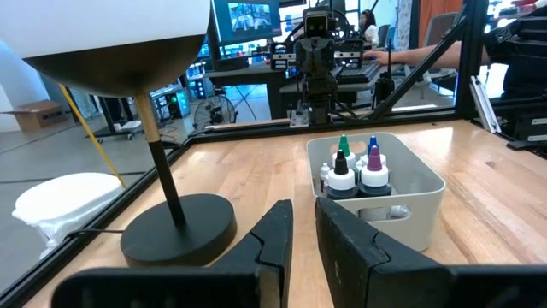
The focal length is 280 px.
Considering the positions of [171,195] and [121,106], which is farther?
[121,106]

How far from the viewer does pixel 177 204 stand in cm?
36.5

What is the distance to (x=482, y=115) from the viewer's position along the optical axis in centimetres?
62.5

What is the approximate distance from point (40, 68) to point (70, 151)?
4451mm

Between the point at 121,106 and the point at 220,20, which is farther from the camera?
the point at 121,106

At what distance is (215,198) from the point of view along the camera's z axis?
0.43 meters

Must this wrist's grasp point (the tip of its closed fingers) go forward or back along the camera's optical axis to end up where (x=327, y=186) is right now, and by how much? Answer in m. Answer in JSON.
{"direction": "forward", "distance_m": 0.192}

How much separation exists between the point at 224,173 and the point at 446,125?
0.55 m

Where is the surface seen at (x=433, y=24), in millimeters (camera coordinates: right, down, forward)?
(1494, -1252, 2591)

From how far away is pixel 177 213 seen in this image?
1.206ft

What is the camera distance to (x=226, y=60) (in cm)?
124.6

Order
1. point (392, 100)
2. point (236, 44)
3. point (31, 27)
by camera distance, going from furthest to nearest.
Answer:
point (236, 44) → point (392, 100) → point (31, 27)

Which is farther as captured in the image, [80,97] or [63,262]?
[80,97]

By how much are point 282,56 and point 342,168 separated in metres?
0.35

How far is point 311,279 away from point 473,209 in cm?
24.5

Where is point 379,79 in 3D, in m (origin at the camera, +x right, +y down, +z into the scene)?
(0.310, -0.231, 0.828)

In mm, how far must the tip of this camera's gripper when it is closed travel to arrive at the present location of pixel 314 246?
251

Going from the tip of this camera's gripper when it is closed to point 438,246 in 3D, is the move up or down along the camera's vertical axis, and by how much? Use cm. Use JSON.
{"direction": "down", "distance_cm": 8.3}

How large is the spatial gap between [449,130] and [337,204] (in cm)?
66.5

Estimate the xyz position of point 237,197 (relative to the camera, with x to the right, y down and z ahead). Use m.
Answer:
(-0.066, 0.069, 0.477)

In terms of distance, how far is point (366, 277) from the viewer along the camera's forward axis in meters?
0.06

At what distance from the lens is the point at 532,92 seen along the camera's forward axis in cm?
73.5

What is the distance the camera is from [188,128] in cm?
407.6

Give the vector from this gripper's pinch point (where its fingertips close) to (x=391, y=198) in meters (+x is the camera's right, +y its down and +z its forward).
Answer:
(0.104, 0.021, 0.163)

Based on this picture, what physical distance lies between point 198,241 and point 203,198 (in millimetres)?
103

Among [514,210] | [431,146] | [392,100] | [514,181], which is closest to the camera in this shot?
[514,210]

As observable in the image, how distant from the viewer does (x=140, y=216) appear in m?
0.40
